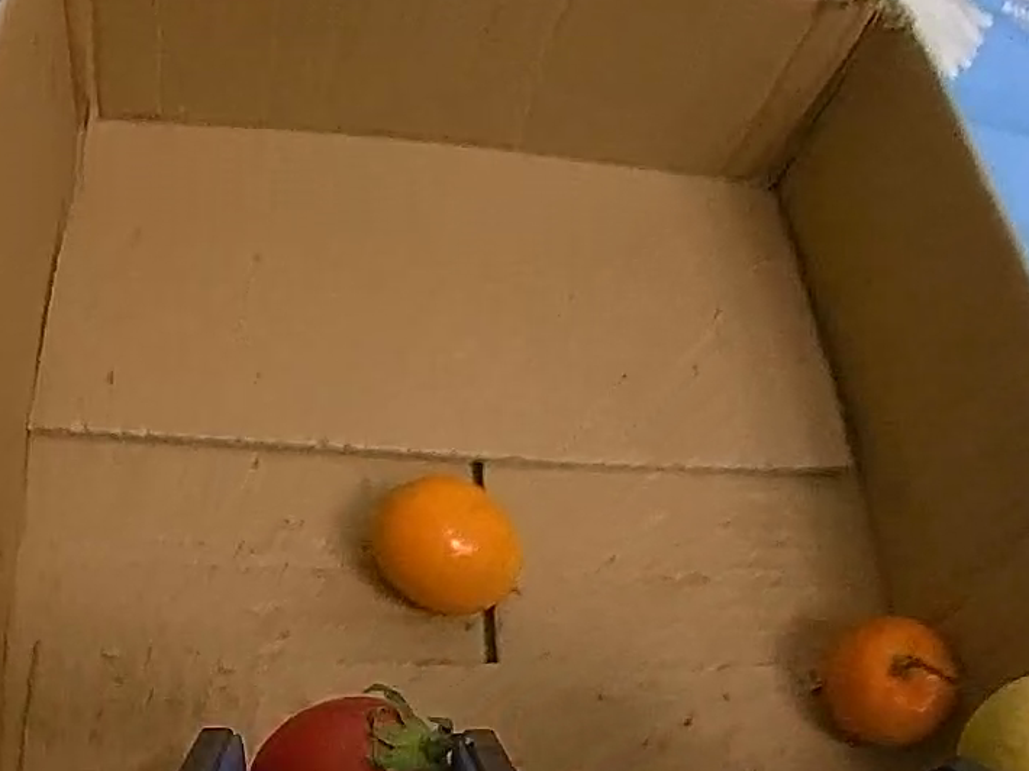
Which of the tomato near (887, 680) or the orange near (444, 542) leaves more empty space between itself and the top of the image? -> the tomato
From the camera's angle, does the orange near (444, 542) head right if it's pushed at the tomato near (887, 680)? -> yes
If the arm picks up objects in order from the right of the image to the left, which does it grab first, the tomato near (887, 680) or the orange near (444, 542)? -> the tomato
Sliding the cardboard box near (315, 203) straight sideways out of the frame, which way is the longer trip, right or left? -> right
